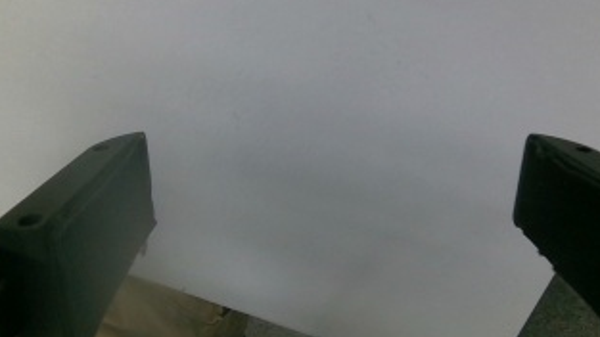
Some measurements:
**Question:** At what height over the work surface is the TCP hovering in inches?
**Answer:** roughly 4.5 inches

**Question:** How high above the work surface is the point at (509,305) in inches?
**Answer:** roughly 0.0 inches

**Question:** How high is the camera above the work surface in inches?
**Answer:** roughly 8.8 inches

